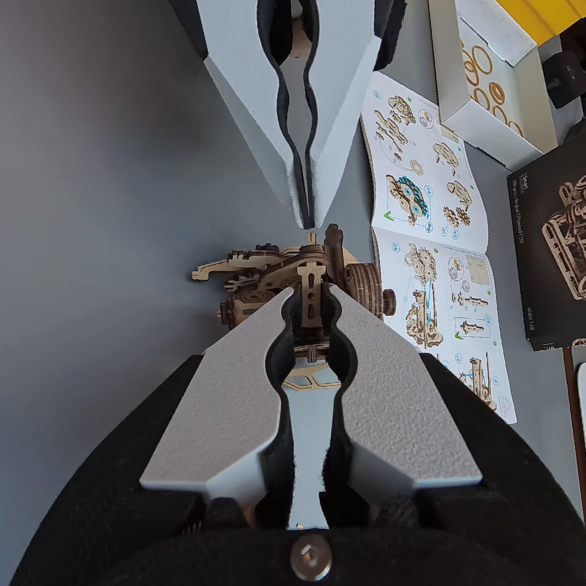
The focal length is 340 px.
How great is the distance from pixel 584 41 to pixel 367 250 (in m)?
2.86

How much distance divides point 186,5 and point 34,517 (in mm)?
184

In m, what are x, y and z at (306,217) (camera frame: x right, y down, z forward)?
(0.006, -0.029, 0.138)

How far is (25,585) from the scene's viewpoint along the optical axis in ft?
0.17

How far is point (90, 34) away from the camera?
0.630 ft

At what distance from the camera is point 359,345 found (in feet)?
0.32

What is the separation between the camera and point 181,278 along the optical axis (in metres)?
0.18

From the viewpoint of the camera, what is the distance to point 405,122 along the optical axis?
30.8cm

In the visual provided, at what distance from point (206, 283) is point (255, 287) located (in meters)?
0.03

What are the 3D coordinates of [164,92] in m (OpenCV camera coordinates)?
(-0.069, -0.109, 0.203)

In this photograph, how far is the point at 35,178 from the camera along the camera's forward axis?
0.16 meters

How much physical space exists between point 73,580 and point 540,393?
369mm

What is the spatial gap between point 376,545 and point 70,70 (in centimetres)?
22.9

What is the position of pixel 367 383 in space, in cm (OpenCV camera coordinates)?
(1.9, 2.3, 8.3)

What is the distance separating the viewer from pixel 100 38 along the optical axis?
0.638ft

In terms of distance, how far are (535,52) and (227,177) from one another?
0.48m

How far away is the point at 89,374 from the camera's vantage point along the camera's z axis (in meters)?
0.15

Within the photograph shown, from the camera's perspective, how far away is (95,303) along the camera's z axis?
157 mm
